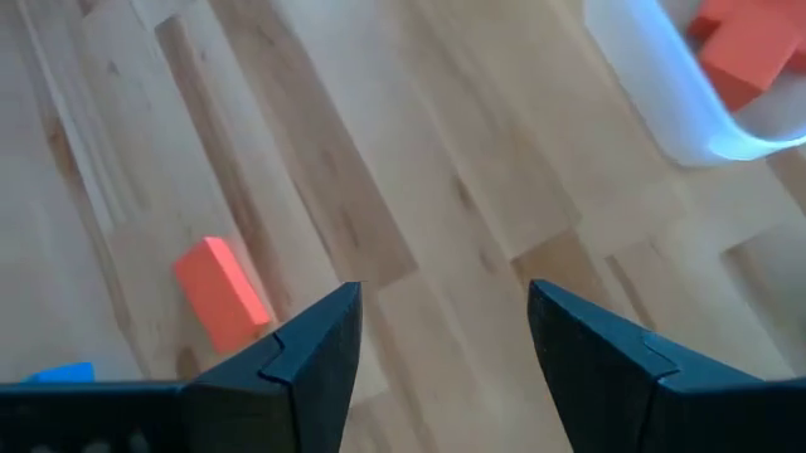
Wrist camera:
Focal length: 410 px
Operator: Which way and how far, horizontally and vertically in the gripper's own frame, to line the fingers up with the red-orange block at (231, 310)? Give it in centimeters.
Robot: Left 11.1 cm, down 6.7 cm
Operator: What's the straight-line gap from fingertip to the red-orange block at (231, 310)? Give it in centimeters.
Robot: Approx. 16.4 cm
